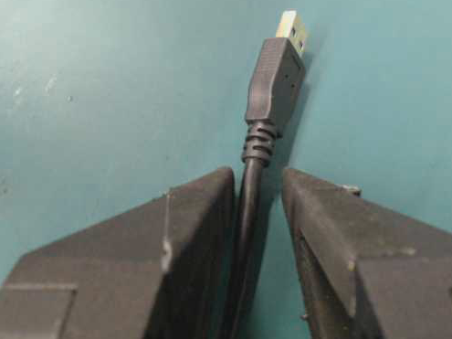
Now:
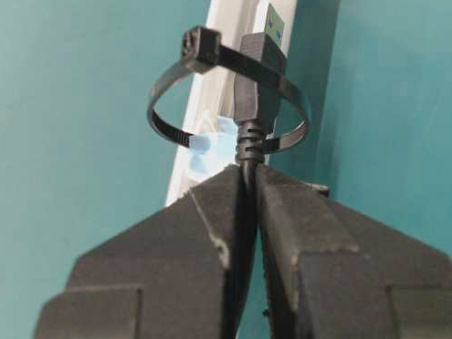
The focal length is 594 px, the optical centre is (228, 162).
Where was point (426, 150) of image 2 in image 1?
out of view
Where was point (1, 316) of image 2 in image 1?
out of view
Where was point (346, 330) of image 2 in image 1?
on the gripper
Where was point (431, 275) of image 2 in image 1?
on the gripper
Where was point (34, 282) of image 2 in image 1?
out of view
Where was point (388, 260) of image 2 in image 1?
on the gripper
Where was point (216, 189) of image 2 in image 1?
on the gripper
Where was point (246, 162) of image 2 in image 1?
moved
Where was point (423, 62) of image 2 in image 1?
out of view
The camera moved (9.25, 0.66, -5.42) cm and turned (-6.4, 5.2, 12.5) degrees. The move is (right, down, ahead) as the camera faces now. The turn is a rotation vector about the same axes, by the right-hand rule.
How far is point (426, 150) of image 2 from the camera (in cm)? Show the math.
Match in image 1: out of view, so can't triangulate
Depth by eye ≈ 23.0 cm
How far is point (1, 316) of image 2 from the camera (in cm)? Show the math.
Match in image 1: out of view, so can't triangulate
Depth by eye ≈ 19.3 cm
